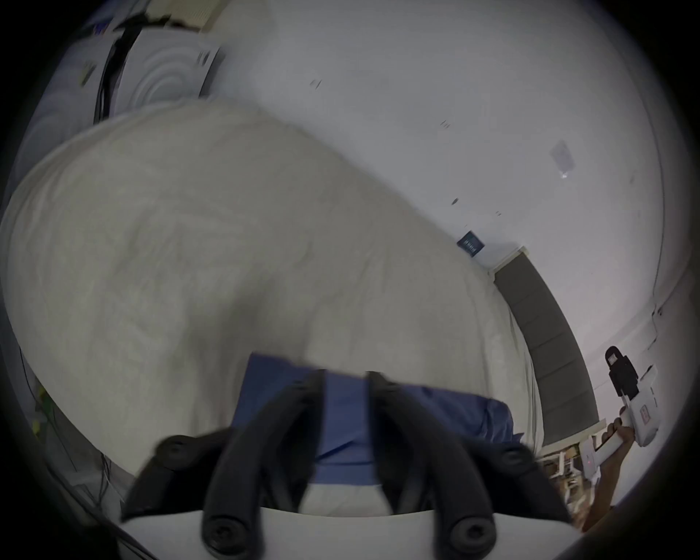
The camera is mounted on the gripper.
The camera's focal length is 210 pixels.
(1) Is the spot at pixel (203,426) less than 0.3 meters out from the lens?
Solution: Yes.
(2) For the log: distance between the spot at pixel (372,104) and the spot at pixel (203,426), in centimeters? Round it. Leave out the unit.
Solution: 120
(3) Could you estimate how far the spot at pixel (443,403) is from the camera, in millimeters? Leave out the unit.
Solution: 303
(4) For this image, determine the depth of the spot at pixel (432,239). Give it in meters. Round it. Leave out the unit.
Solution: 0.84
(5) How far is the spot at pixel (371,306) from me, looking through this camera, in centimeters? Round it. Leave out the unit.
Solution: 36
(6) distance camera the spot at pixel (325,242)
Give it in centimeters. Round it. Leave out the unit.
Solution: 39
